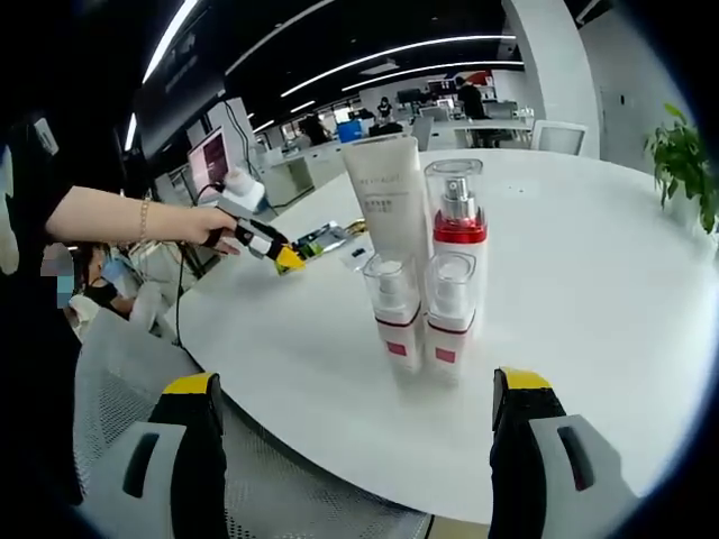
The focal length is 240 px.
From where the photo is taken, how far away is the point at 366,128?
8.655ft

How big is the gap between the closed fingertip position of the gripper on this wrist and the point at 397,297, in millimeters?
45

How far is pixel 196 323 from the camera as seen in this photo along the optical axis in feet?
1.23

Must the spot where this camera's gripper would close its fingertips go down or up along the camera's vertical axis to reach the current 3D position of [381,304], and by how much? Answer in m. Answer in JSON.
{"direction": "up", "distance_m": 0.033}

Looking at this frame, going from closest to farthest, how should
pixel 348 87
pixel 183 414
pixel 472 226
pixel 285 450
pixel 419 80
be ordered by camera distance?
1. pixel 183 414
2. pixel 472 226
3. pixel 285 450
4. pixel 419 80
5. pixel 348 87

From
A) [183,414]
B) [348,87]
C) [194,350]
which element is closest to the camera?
[183,414]

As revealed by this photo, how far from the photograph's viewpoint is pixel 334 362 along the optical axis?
0.790 ft

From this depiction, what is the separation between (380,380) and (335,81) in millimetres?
5969

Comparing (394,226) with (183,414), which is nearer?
(183,414)

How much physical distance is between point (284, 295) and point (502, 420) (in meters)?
0.35

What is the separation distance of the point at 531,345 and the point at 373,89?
588.2cm

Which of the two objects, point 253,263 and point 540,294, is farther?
point 253,263

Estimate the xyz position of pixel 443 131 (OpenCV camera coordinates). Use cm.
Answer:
(84.5, -134.2, 190.8)

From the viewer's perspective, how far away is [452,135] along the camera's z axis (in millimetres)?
1916

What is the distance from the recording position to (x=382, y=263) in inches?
5.88

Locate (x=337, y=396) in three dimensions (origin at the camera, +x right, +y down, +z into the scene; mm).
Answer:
(-18, 121, 205)

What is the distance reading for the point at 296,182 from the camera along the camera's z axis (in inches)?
144.08

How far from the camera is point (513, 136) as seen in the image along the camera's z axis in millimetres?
2211

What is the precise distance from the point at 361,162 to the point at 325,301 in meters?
0.21

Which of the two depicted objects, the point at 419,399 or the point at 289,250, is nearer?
the point at 419,399

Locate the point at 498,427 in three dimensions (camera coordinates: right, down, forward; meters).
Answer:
(0.057, 0.063, 0.067)

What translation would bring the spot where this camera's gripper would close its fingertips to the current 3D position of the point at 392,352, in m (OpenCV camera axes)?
(0.018, 0.009, 0.051)

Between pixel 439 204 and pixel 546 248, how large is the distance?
268 mm

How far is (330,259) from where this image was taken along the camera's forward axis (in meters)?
0.42

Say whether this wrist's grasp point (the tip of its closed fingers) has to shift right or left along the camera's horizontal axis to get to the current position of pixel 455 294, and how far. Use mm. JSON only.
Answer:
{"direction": "right", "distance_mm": 45}

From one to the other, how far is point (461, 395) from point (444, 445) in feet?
0.15

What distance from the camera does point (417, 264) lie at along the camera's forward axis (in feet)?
0.61
